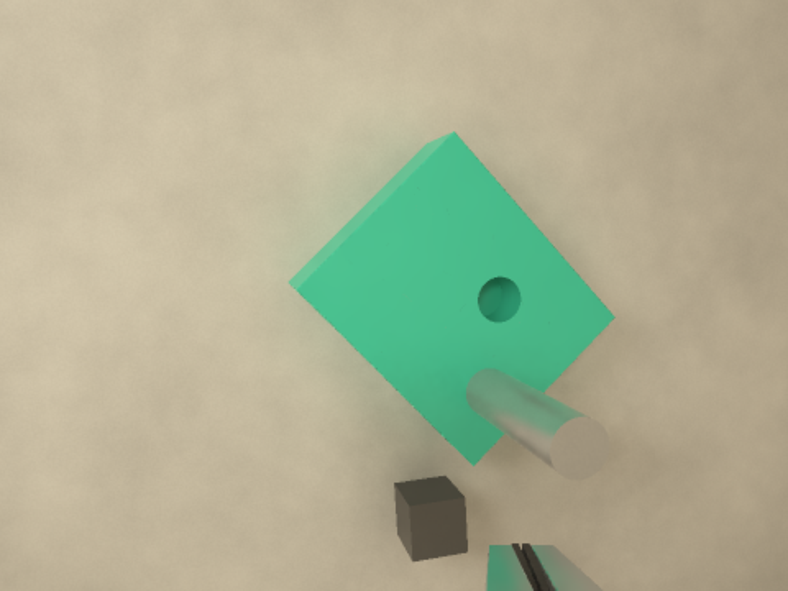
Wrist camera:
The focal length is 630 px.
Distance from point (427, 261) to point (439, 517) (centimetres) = 10.2
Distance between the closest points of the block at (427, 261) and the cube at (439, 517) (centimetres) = 1.6
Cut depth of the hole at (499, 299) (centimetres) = 1.7
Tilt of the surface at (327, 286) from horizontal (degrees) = 0
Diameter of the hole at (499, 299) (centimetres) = 1.7
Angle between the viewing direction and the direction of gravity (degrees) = 16
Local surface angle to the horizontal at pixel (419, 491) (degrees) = 90
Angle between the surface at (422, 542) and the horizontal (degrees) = 0
